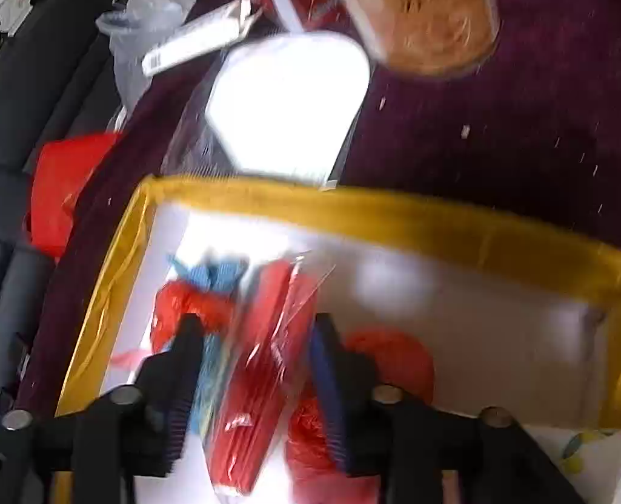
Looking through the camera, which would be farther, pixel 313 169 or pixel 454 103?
pixel 313 169

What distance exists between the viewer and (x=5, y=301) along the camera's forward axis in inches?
29.09

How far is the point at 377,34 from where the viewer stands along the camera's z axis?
154mm

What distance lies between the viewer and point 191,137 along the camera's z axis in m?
0.228

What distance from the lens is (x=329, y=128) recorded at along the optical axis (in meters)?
0.184

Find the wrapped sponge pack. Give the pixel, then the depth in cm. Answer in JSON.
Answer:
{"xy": [259, 375], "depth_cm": 12.3}

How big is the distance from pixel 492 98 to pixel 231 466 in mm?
187

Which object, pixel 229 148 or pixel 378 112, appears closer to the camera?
pixel 378 112

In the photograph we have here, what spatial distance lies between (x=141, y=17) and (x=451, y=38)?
754mm

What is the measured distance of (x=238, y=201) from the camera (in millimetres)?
153

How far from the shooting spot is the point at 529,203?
0.130m

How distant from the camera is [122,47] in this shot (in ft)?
2.014

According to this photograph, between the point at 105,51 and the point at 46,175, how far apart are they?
0.471 m

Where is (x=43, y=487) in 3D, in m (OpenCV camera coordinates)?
(-0.055, 0.054, 0.054)

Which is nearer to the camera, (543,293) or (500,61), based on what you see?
(543,293)

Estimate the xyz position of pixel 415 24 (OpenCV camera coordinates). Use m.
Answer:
(0.048, -0.094, 0.132)

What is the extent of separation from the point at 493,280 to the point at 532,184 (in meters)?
0.046

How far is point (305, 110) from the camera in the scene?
7.68 inches
